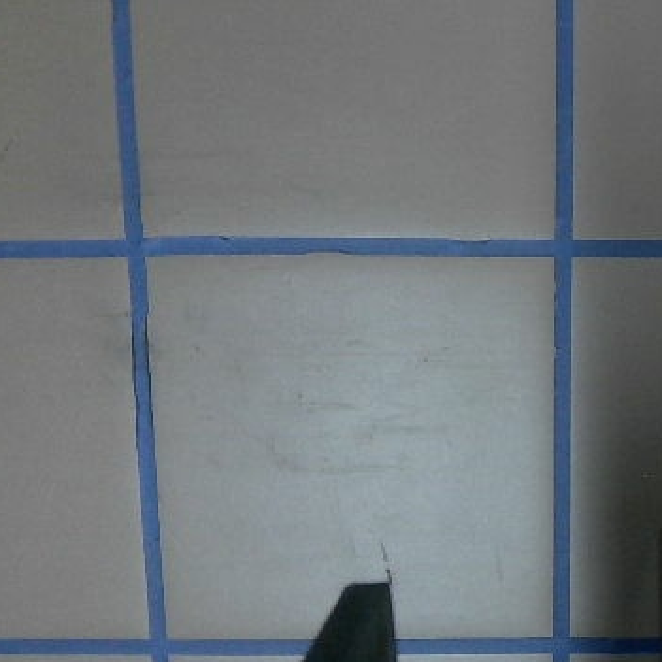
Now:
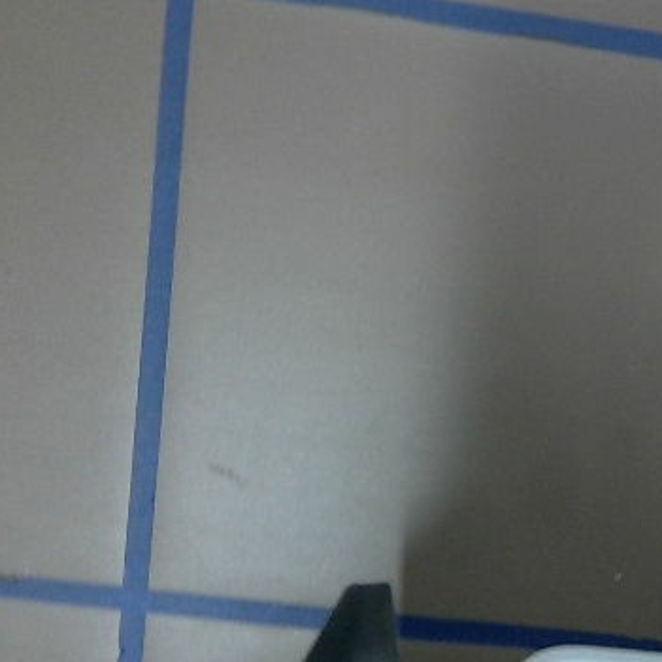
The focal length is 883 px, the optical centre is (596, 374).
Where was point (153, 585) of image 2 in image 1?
[575, 238]
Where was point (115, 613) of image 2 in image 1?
[550, 262]
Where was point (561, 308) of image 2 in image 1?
out of view
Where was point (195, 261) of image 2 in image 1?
out of view
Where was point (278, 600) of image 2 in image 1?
out of view
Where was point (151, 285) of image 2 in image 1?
[560, 16]
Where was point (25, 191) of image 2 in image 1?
out of view
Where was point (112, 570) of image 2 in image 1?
[546, 230]
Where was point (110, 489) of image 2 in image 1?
[541, 170]
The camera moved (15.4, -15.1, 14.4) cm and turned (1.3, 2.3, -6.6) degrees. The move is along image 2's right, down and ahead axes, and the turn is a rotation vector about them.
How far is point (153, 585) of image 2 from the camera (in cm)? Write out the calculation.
In image 1: (575, 238)
Lens distortion: small
Corrected for the turn = (575, 238) rotated by (-1.3, -2.3, 6.6) degrees = (554, 255)
Shift in x = 554 − 153 = 401 px
Pixels from centre = 554 − 596 = -42 px
Depth = (focal length × move right − pixels from centre × move ahead) ÷ shift = (883 × 15.4 − (-42) × 14.4) ÷ 401 = (13598.2 − (-604.8)) ÷ 401 = 14203 ÷ 401 = 35.4 cm
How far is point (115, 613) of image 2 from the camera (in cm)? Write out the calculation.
In image 1: (550, 262)
Lens distortion: small
Corrected for the turn = (550, 262) rotated by (-1.3, -2.3, 6.6) degrees = (527, 275)
Shift in x = 527 − 115 = 412 px
Pixels from centre = 527 − 596 = -69 px
Depth = (focal length × move right − pixels from centre × move ahead) ÷ shift = (883 × 15.4 − (-69) × 14.4) ÷ 412 = (13598.2 − (-993.6)) ÷ 412 = 14591.8 ÷ 412 = 35.4 cm
